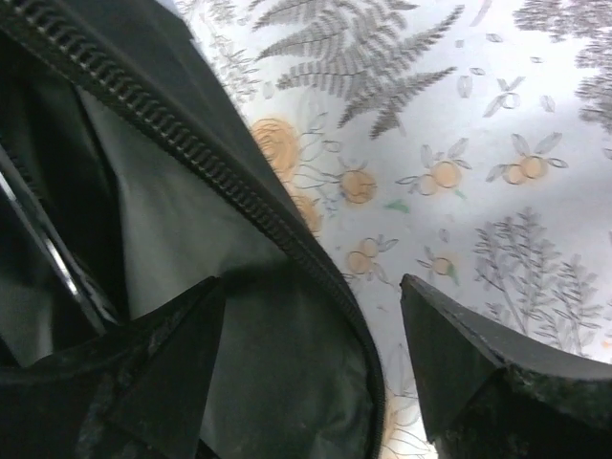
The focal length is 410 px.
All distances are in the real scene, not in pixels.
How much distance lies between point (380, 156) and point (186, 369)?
14.2cm

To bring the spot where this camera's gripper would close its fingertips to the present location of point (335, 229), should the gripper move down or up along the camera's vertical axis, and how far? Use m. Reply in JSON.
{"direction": "up", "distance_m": 0.020}

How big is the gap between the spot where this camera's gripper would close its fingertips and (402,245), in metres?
0.071

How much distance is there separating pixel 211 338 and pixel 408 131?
134 mm

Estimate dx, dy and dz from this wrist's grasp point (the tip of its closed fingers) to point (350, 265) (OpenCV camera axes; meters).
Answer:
(0.021, -0.001, 0.065)

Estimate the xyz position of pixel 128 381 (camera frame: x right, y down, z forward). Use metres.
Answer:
(-0.032, 0.028, 0.075)

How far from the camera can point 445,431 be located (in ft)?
0.324

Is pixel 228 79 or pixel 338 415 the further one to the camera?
pixel 228 79

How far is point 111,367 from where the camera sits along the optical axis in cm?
7.1

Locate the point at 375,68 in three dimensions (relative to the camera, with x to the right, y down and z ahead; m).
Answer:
(0.035, -0.081, 0.208)

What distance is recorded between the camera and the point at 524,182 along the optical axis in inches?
7.06

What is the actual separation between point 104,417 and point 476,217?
0.551 feet

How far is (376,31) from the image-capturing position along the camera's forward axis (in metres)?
0.208

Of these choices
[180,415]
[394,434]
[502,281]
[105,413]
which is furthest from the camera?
[394,434]

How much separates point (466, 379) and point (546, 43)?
16.0 centimetres

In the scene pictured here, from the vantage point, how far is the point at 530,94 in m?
0.178

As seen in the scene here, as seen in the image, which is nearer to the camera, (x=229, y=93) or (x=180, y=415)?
(x=180, y=415)

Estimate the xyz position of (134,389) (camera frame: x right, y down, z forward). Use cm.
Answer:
(-3.2, 3.0, 7.7)

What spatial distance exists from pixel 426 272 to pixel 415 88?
8.9cm

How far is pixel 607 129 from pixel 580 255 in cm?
5.3

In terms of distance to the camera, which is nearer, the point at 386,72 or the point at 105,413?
the point at 105,413

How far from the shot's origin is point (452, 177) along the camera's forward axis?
192 mm

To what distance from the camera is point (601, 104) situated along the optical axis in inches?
6.57

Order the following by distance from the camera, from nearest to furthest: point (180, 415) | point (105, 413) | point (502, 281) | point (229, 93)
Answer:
point (105, 413), point (180, 415), point (502, 281), point (229, 93)

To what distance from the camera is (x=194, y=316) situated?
11.4 cm

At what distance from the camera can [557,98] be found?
0.570 feet

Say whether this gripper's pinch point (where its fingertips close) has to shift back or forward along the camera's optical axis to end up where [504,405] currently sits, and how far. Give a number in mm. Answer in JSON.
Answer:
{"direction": "back", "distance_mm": 82}
